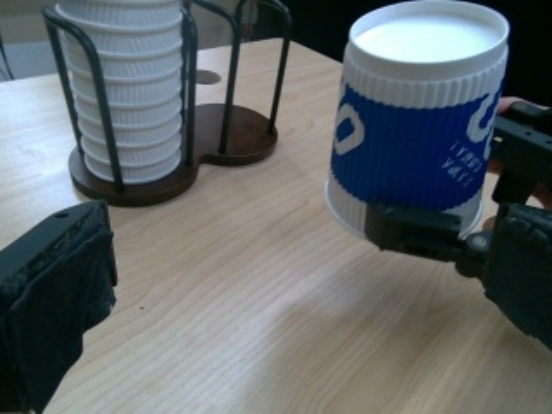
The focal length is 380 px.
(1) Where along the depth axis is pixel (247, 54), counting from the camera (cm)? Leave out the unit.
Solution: 59.7
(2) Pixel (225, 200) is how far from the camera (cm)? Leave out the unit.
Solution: 31.3
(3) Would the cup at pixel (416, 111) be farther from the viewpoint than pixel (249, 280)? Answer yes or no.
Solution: No.
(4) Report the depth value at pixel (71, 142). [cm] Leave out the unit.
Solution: 34.0
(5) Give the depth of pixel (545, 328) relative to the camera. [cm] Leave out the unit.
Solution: 7.9
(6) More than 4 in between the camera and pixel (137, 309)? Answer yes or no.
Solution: Yes.
